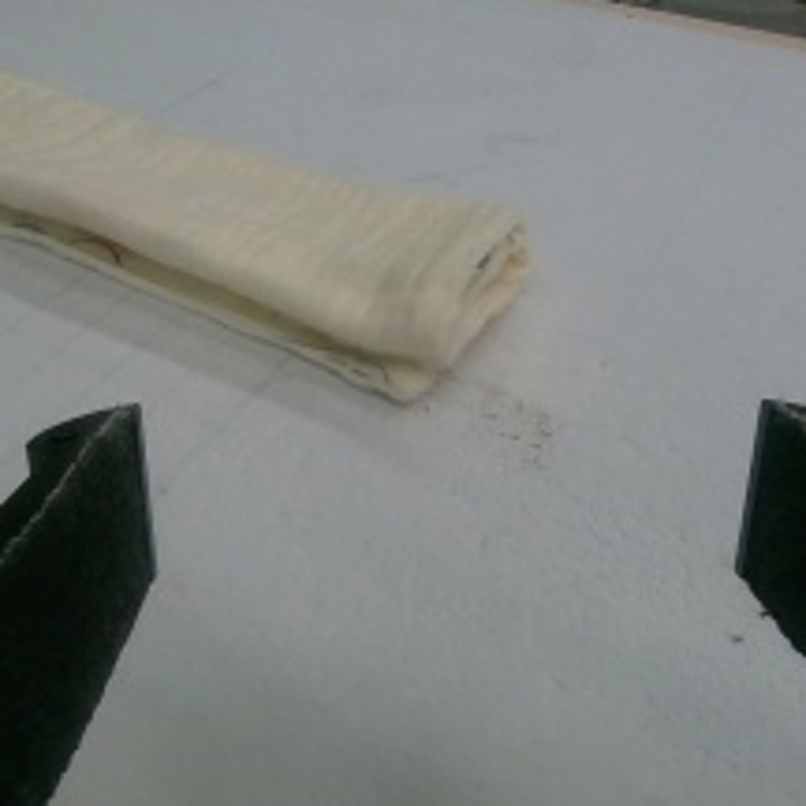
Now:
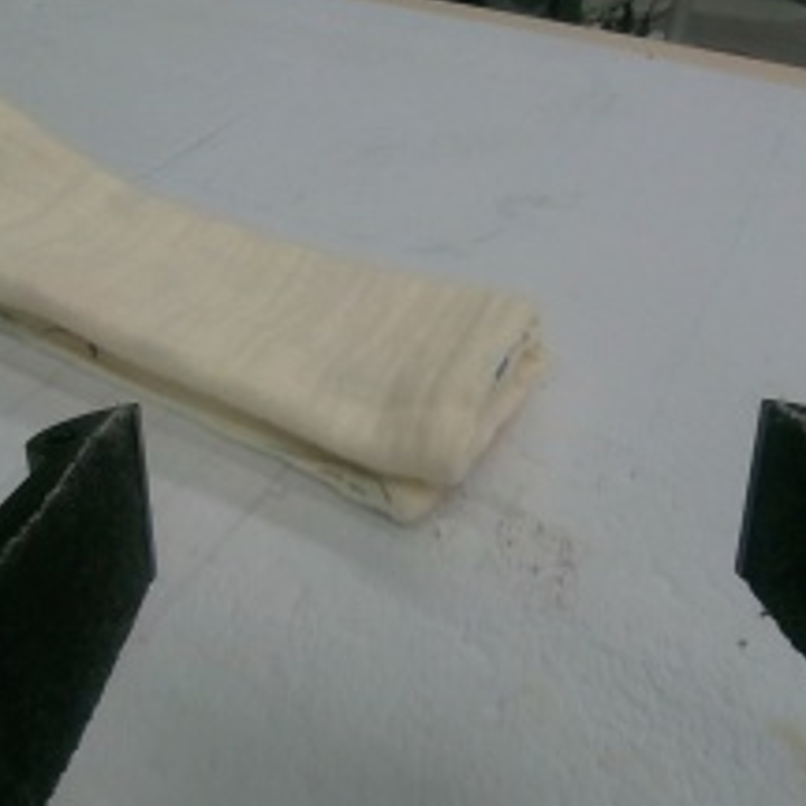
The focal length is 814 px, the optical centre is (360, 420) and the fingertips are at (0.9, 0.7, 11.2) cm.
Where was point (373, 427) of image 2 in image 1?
[367, 308]
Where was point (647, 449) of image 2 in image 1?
[618, 343]
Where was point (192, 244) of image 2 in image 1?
[208, 164]
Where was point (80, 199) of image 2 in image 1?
[107, 132]
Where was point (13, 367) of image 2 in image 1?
[42, 271]
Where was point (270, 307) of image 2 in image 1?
[276, 213]
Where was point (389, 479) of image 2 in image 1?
[386, 362]
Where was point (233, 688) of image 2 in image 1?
[244, 530]
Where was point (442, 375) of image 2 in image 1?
[430, 264]
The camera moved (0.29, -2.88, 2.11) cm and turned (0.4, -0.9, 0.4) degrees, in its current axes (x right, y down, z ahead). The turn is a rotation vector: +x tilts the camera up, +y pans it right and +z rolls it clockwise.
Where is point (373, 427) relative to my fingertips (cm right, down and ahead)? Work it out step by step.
Same point in image 1: (367, 308)
Lens distortion: small
Without the rotation = (367, 308) rotated by (-0.4, 0.9, -0.4) degrees = (379, 314)
Shift in y = 314 - 427 = -113 px
Pixels from centre = 314 - 420 = -106 px
Depth = (focal length · move down - pixels from centre · move ahead) / shift = (814 · (-2.88) - (-106) · 2.11) / (-113) = (-2344.32 - (-223.66)) / (-113) = -2120.66 / (-113) = 18.8 cm
Right of the camera = (x - centre x) · depth / focal length = (373 - 360) · 18.8 / 814 = 0.3 cm
Down from the camera = (y - centre y) · depth / focal length = (427 - 420) · 18.8 / 814 = 0.2 cm
From the fingertips = (right, down, depth) - fingertips = (0.3, 0.2, 18.8) - (0.9, 0.7, 11.2) = (-0.6, -0.5, 7.6) cm
Would the fingertips close on that exact spot? no
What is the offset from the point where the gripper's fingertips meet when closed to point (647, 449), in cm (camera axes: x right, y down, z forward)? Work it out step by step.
Same point in image 1: (618, 343)
Lens distortion: small
Without the rotation = (618, 343) rotated by (-0.4, 0.9, -0.4) degrees = (631, 346)
Shift in y = 346 - 449 = -103 px
Pixels from centre = 346 - 420 = -74 px
Depth = (focal length · move down - pixels from centre · move ahead) / shift = (814 · (-2.88) - (-74) · 2.11) / (-103) = (-2344.32 - (-156.14)) / (-103) = -2188.18 / (-103) = 21.2 cm
Right of the camera = (x - centre x) · depth / focal length = (647 - 360) · 21.2 / 814 = 7.5 cm
Down from the camera = (y - centre y) · depth / focal length = (449 - 420) · 21.2 / 814 = 0.8 cm
From the fingertips = (right, down, depth) - fingertips = (7.5, 0.8, 21.2) - (0.9, 0.7, 11.2) = (6.6, 0.1, 10.0) cm
Would the fingertips close on that exact spot? no
